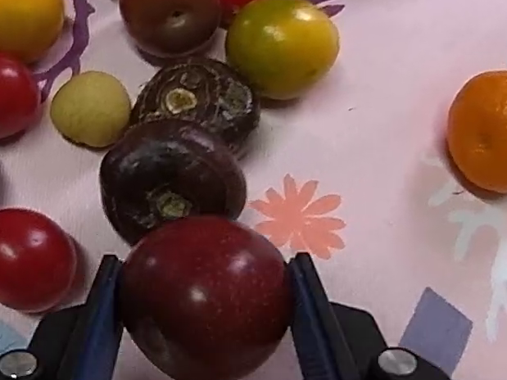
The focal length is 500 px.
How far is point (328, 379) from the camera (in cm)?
7.5
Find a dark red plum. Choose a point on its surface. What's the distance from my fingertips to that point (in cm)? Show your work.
Where the fingertips would meet: pixel (214, 279), depth ≈ 12.9 cm
Dark red plum: pixel (205, 303), depth ≈ 9.5 cm
Ahead = object depth − fingertip depth = 9.5 − 12.9 = -3.4 cm
Right of the fingertips ≈ -0.2 cm
Down from the fingertips ≈ -0.5 cm
Total distance = √(ahead² + right² + down²) = √((-3.4)² + (-0.2)² + (-0.5)²) = 3.4 cm
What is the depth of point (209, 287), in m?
0.10
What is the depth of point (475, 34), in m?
0.22
